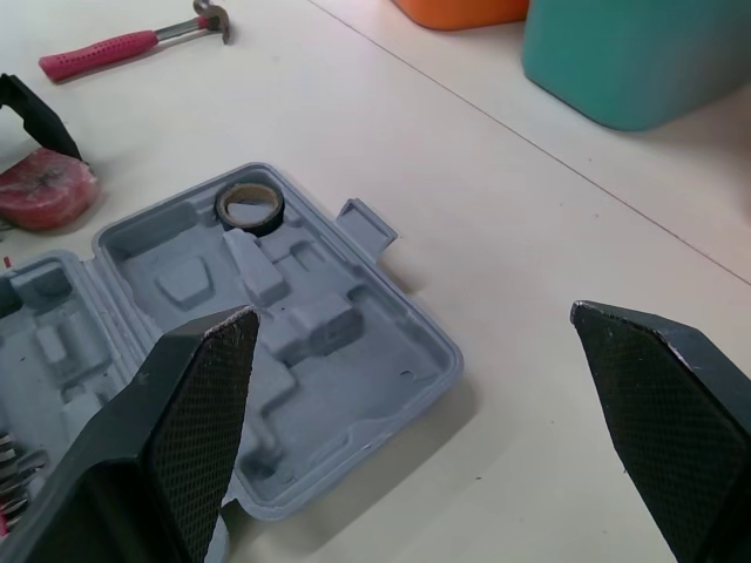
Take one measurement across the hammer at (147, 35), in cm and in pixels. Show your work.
Real span: about 16.7 cm
Edges: (39, 60), (228, 18)
Span in the image = sqrt((228 - 39)^2 + (60 - 18)^2) = 194 px
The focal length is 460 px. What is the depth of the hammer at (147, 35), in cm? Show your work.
Distance from the camera = focal length * real span / span in the image = 460 * 16.7 / 194 = 39.6 cm
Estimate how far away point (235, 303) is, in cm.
25.6
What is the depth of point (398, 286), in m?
0.265
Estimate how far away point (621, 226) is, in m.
0.302
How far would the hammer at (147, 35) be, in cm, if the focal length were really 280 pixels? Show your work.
Distance from the camera = focal length * real span / span in the image = 280 * 16.7 / 194 = 24.1 cm
